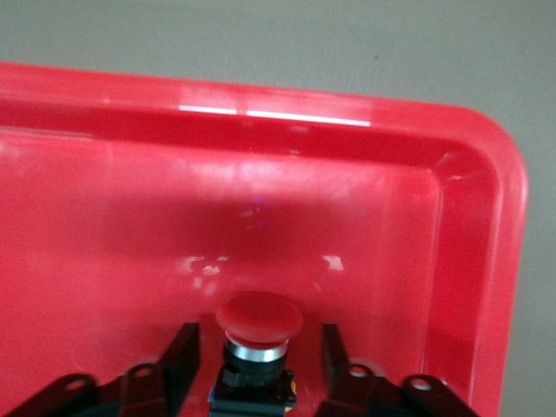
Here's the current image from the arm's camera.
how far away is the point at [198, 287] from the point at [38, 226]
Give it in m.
I'd say 0.082 metres.

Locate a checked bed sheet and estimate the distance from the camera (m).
I don't see the checked bed sheet anywhere in the frame.

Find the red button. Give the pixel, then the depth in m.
[259, 320], 0.145 metres

